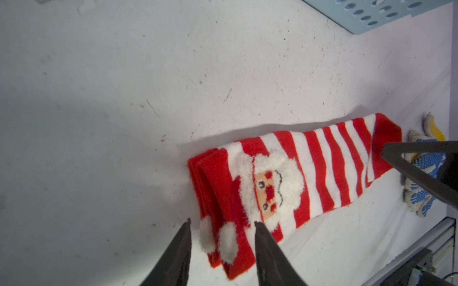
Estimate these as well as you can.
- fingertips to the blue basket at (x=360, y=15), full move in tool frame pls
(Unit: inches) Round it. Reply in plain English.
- About 6 inches to the right, 5 inches up and 6 inches forward.
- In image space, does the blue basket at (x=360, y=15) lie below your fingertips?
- No.
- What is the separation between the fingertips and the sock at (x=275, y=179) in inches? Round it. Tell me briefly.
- Something like 2 inches.
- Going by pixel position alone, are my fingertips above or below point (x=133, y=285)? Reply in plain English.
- The fingertips appear above point (x=133, y=285) in the photo.
